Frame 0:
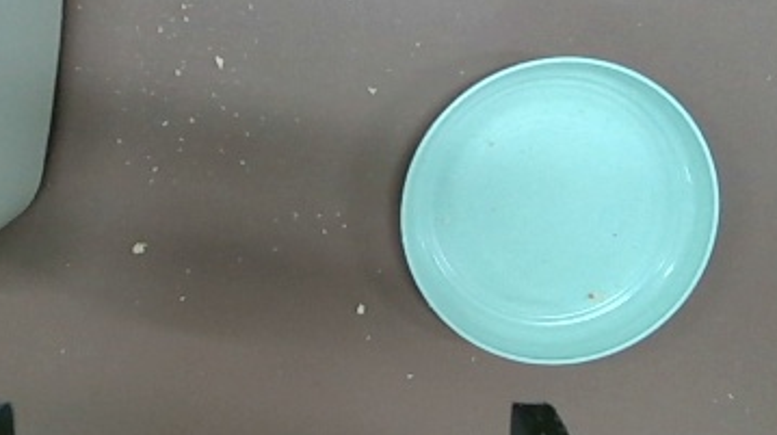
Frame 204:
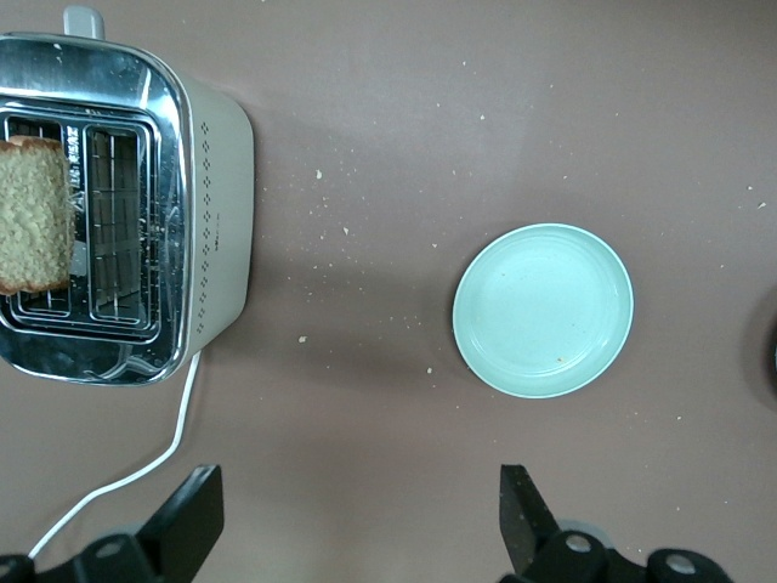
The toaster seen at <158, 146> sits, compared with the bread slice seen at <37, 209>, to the right in the photo.
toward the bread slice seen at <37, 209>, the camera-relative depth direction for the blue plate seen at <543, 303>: closer
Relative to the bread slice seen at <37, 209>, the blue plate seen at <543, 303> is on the right in the image.
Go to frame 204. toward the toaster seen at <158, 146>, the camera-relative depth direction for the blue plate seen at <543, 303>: closer
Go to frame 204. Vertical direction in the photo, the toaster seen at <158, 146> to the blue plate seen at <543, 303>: down.
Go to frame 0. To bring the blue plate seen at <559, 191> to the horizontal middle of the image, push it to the left.
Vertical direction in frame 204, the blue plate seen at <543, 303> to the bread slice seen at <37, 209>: up.
